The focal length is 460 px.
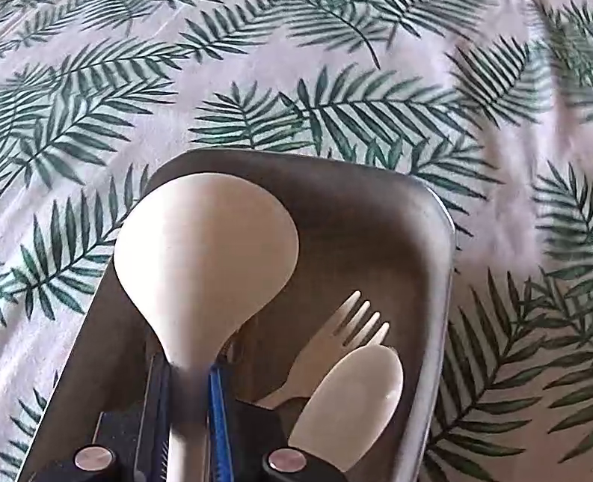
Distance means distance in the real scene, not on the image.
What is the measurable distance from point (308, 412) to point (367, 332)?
3.8 centimetres

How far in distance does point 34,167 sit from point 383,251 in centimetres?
22.5

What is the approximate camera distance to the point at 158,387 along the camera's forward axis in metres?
0.097

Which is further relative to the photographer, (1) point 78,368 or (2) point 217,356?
(1) point 78,368

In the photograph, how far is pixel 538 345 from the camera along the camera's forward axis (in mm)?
189

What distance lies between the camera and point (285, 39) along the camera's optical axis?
0.313 metres

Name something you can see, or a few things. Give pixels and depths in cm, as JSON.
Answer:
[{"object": "small white spoon", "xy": [357, 404], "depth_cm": 16.4}, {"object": "metal tray", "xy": [372, 217], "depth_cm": 18.8}, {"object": "white fork", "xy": [342, 344], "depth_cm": 18.3}, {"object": "large white rice paddle", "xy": [207, 262], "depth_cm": 11.9}]

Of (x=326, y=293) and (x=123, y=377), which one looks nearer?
(x=123, y=377)

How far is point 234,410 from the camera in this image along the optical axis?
94 millimetres

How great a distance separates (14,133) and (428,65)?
0.983 feet

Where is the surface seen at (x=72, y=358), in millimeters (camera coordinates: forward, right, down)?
(139, -75, 40)

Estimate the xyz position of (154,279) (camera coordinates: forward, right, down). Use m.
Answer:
(0.118, -0.038, 0.010)

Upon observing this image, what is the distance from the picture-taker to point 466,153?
247 mm

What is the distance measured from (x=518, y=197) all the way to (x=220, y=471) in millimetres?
217

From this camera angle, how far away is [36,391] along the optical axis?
0.187 m

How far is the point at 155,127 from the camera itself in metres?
0.273

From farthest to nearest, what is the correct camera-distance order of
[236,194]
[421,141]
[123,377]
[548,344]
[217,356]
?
1. [421,141]
2. [548,344]
3. [123,377]
4. [236,194]
5. [217,356]

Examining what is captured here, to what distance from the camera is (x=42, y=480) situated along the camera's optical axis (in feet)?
0.203
